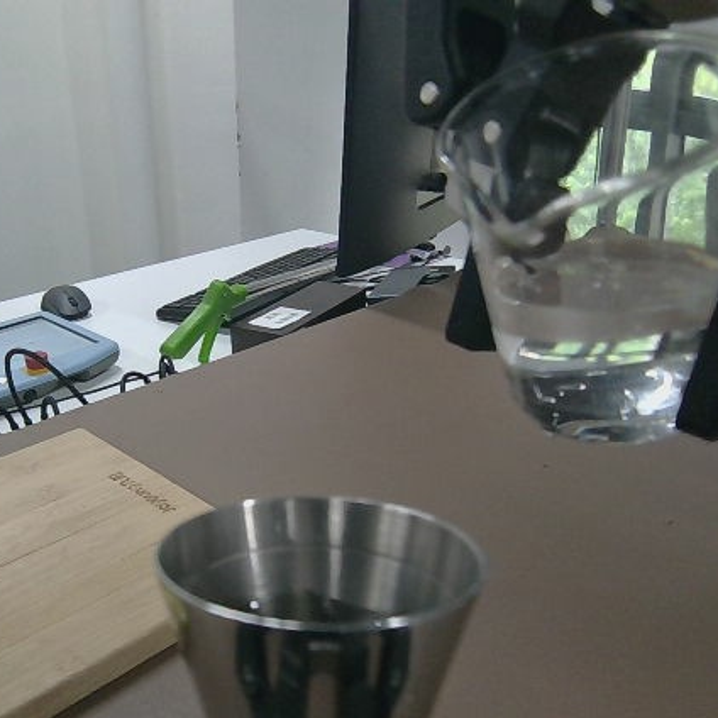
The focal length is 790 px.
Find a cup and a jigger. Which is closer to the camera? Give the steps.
Cup: pixel (593, 160), depth ≈ 13.0 cm
Jigger: pixel (319, 608), depth ≈ 20.7 cm
Depths: 13.0 < 20.7
Closer to the camera: cup
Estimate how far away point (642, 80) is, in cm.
12.3
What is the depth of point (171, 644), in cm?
42.5
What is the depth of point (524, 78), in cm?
14.1
